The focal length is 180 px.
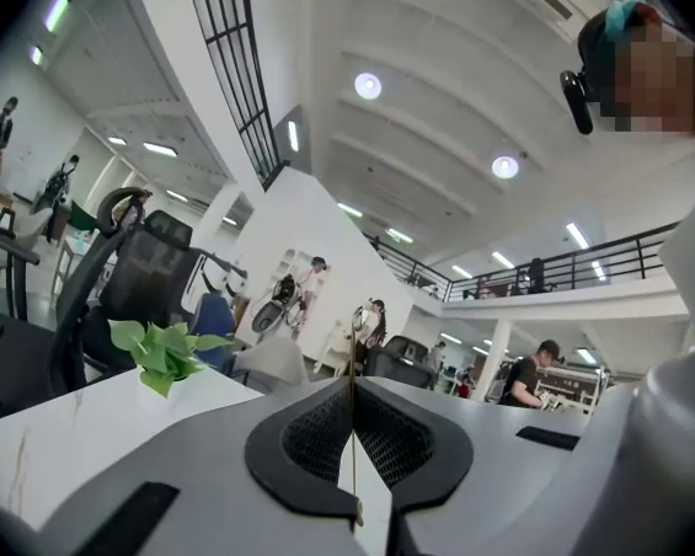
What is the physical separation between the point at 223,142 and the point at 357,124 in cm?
426.8

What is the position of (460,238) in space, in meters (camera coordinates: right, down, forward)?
(4.533, -1.641, 6.760)

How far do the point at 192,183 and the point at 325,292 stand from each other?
4766mm

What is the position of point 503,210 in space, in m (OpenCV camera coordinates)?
(5.009, -2.213, 4.805)

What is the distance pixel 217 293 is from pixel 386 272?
3.12 m

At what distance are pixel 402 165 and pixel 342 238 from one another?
3.69 m

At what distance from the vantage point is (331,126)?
4.79 m

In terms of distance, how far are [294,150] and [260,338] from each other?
567.9 cm

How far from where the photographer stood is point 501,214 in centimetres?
497.2

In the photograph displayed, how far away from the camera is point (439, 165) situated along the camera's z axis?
481.2cm

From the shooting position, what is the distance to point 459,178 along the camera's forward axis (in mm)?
4869

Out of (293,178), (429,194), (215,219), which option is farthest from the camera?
(429,194)

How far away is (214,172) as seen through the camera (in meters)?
3.15

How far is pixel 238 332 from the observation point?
2.85 metres

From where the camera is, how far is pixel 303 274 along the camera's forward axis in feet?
11.27

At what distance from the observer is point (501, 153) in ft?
11.52

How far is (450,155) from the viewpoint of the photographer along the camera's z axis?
14.314 feet

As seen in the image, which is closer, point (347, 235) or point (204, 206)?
point (347, 235)

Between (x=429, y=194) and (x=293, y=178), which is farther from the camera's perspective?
(x=429, y=194)

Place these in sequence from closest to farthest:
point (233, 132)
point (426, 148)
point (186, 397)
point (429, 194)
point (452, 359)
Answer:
point (186, 397)
point (233, 132)
point (426, 148)
point (429, 194)
point (452, 359)

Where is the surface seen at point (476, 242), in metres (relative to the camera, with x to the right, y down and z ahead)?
(5.056, -1.419, 6.423)

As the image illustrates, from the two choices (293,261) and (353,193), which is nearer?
(293,261)

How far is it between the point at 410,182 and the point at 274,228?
479.8 centimetres
